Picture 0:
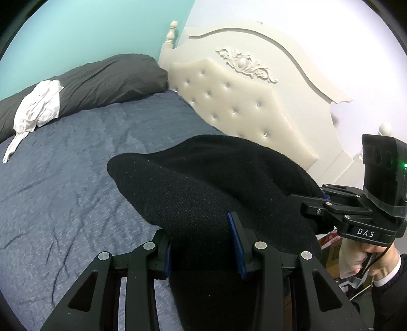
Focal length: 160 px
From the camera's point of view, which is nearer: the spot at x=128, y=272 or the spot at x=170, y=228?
The spot at x=128, y=272 is nearer.
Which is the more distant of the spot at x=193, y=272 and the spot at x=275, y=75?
It would be the spot at x=275, y=75.
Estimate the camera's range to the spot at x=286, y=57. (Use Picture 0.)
The camera is 0.448 metres from the spot at x=286, y=57.
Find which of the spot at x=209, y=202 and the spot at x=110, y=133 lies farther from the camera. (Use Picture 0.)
Looks like the spot at x=110, y=133.
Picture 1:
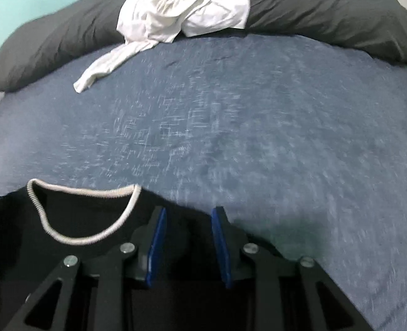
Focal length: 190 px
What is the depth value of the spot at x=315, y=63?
About 0.288 metres.
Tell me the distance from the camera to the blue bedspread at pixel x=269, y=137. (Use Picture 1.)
Maybe 0.210 metres.
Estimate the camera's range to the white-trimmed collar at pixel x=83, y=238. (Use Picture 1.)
I'd estimate 0.158 metres.
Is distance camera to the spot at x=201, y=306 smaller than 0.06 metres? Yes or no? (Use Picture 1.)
No.
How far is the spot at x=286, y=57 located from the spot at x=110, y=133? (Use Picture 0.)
Looks like 0.838 metres.
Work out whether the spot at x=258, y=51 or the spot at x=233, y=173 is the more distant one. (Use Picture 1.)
The spot at x=258, y=51 is further.
